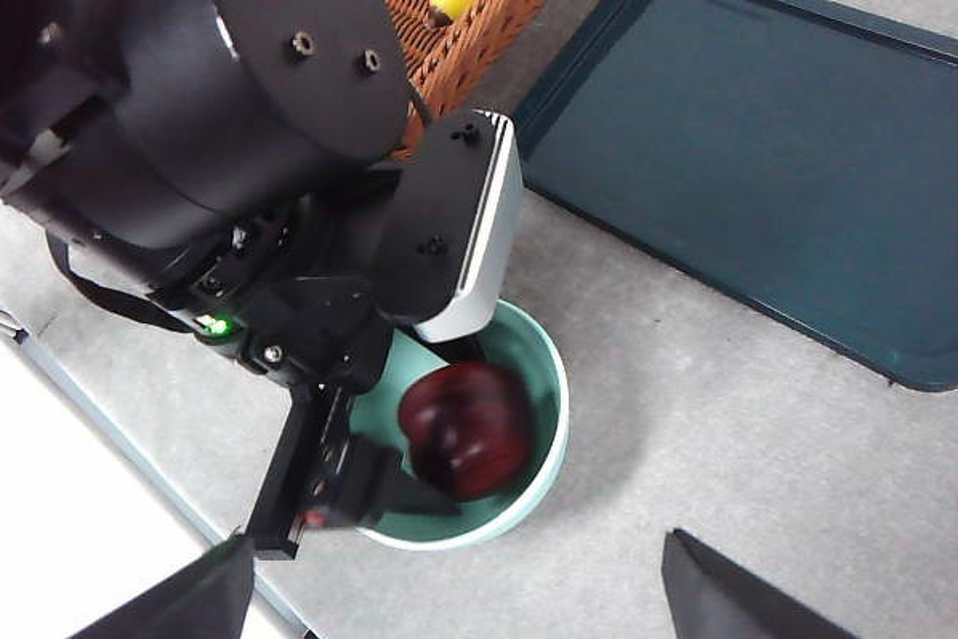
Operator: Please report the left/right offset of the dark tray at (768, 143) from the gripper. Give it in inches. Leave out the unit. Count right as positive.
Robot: +6.1
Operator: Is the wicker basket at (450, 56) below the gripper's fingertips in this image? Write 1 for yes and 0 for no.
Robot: 0
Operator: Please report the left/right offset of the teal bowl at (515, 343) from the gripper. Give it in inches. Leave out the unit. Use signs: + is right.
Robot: +1.0
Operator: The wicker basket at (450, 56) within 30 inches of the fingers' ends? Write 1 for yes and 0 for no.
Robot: 1
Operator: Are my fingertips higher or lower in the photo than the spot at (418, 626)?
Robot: higher
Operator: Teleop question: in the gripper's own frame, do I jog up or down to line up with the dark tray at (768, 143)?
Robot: up
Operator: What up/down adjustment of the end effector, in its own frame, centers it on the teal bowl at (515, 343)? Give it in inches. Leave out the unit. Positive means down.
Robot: +1.2
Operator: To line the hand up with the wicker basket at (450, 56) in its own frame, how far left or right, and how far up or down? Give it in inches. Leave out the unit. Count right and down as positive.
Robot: -0.2, -3.7
